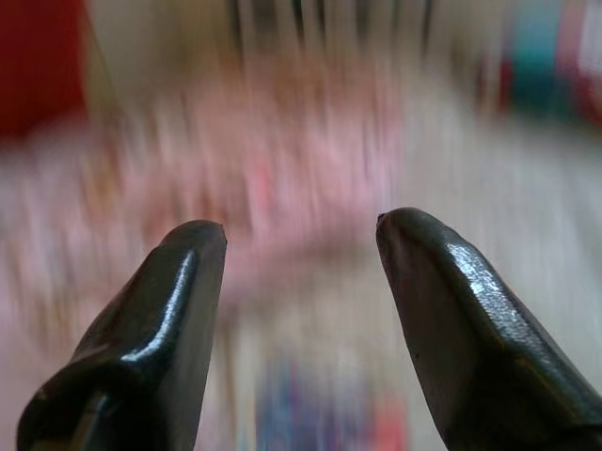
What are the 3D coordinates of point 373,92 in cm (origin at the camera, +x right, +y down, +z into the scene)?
(18.9, -31.2, 88.2)

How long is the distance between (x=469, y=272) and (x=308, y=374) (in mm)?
373

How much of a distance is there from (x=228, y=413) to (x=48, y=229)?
378mm

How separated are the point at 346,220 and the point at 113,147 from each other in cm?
49.2

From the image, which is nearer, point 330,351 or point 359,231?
point 330,351

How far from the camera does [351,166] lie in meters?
0.67

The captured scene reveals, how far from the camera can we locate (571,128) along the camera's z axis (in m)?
0.82

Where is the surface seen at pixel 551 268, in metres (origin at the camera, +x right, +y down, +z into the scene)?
(0.361, 0.059, 0.521)

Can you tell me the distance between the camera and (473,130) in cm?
81.6

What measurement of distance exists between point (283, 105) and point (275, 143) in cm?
15.6

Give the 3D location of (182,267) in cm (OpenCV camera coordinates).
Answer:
(-2.0, 0.8, 6.9)

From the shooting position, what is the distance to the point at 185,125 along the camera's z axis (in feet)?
2.60

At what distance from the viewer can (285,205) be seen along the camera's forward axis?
0.57 m

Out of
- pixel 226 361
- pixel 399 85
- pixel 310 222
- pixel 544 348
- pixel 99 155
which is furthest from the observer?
pixel 399 85

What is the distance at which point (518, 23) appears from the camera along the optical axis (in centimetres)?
86.1

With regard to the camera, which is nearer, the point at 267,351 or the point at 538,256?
the point at 267,351

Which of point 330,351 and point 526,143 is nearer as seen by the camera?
point 330,351

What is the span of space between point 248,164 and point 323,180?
13.6cm

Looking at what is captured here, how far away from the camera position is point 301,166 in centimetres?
67.5

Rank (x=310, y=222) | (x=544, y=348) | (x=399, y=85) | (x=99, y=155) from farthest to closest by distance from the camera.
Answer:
(x=399, y=85) → (x=99, y=155) → (x=310, y=222) → (x=544, y=348)

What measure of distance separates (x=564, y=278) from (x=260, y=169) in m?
0.48

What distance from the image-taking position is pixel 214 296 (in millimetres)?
90

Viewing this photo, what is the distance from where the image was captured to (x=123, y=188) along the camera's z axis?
2.110 feet
